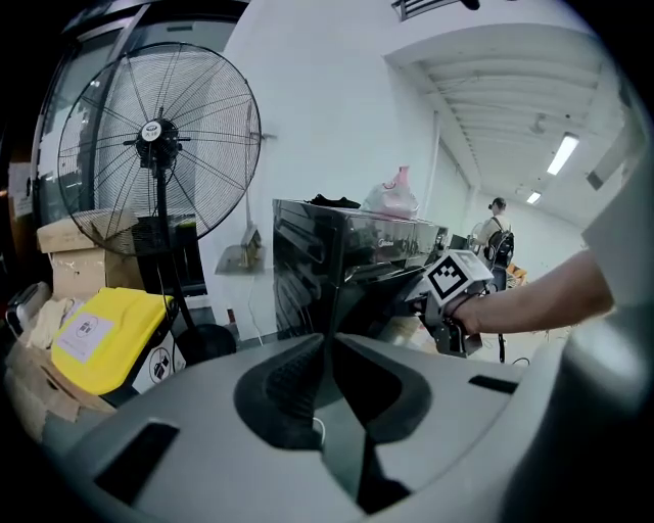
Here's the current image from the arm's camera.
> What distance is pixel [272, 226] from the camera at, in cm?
85.8 cm.
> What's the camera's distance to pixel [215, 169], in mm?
555 mm.
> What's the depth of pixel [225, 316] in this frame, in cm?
90.1 cm.
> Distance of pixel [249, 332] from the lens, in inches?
33.0 in.
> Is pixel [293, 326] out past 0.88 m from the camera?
No.
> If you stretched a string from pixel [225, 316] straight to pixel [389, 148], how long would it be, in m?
1.842 m.
